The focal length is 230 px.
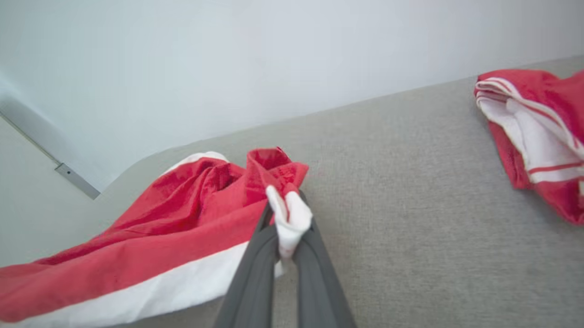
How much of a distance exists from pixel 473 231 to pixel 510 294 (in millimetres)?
44

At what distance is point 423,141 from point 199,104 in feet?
2.084

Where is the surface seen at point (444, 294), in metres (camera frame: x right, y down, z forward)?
(0.102, 0.087, 0.150)

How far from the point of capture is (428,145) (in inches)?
9.52

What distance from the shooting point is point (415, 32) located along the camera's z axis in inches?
18.13

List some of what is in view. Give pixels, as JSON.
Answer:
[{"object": "cloth", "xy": [189, 228]}]

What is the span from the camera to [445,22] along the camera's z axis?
1.432 feet

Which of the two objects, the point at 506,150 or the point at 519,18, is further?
the point at 519,18

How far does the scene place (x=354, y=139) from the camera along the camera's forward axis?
29.4 cm

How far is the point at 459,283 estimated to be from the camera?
0.492 feet

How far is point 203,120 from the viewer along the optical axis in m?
0.739

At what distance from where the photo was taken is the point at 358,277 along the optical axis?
175 millimetres

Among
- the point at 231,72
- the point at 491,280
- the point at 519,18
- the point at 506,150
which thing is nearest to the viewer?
the point at 491,280

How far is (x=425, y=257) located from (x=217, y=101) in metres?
0.656

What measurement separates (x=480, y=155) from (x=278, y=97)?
50.1 cm

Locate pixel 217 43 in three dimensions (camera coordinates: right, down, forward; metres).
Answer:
(-0.187, -0.303, 0.560)

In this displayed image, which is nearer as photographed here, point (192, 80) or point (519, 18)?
point (519, 18)

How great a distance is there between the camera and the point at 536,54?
0.434 metres
